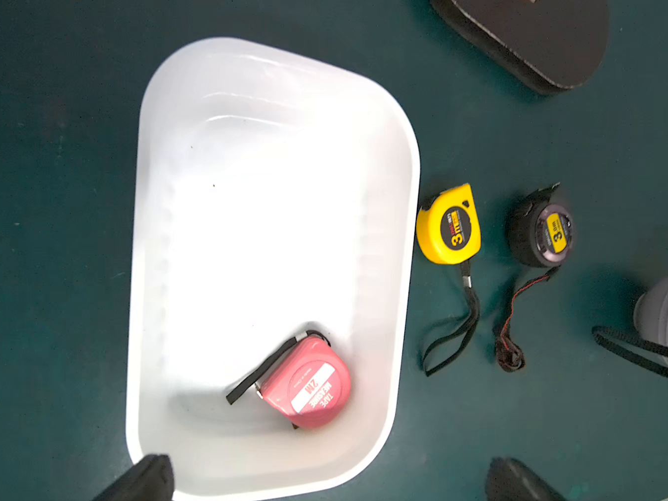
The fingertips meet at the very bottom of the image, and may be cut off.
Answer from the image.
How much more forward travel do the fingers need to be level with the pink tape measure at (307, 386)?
13 centimetres along the approach axis.
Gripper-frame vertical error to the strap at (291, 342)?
You'd move 6 centimetres down.
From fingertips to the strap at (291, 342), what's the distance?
roughly 17 centimetres
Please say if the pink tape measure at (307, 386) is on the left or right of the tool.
The answer is left.
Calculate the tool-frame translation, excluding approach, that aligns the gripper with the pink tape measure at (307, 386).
You'd move 2 centimetres left and 9 centimetres down.
